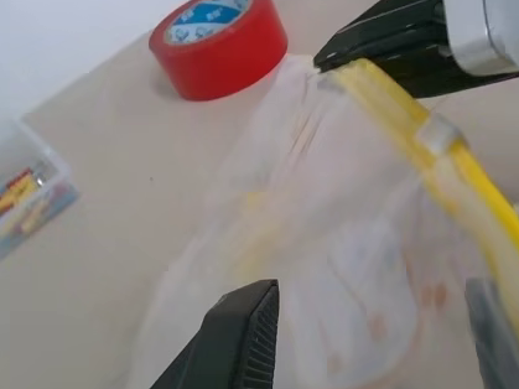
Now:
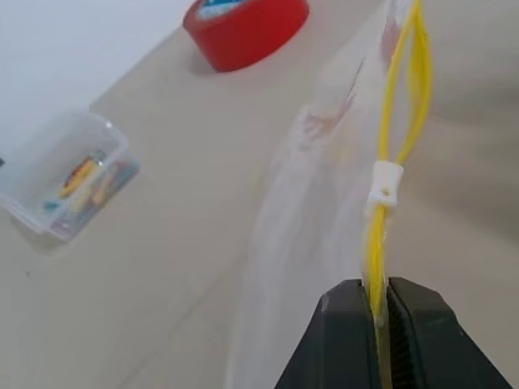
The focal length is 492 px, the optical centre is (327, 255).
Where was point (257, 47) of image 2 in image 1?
[225, 81]
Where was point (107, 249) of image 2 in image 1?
[26, 290]
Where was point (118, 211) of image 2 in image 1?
[47, 244]
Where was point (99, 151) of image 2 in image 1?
[40, 165]
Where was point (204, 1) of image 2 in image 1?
[177, 19]
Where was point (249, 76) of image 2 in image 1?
[213, 111]
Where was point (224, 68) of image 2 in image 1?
[191, 97]
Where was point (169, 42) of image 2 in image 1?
[140, 45]
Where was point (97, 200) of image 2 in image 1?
[26, 227]
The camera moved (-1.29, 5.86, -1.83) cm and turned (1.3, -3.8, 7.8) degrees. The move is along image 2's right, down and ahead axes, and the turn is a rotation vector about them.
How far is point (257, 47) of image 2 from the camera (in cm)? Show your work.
Same point in image 1: (225, 81)
Lens distortion: small
With the camera's turn undone = (225, 81) rotated by (-1.3, 3.8, -7.8) degrees = (238, 108)
Disparity in y = 108 - 47 = 61 px
Pixels from centre = 108 - 255 = -147 px
Depth = (focal length × move down - pixels from centre × move ahead) / disparity = (492 × 5.86 - (-147) × (-1.83)) / 61 = (2883.12 - 269.01) / 61 = 2614.11 / 61 = 42.9 cm
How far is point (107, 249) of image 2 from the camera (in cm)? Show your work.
Same point in image 1: (26, 290)
Lens distortion: small
With the camera's turn undone = (26, 290) rotated by (-1.3, 3.8, -7.8) degrees = (76, 337)
Disparity in y = 337 - 249 = 88 px
Pixels from centre = 337 - 255 = 82 px
Depth = (focal length × move down - pixels from centre × move ahead) / disparity = (492 × 5.86 - 82 × (-1.83)) / 88 = (2883.12 - (-150.06)) / 88 = 3033.18 / 88 = 34.5 cm
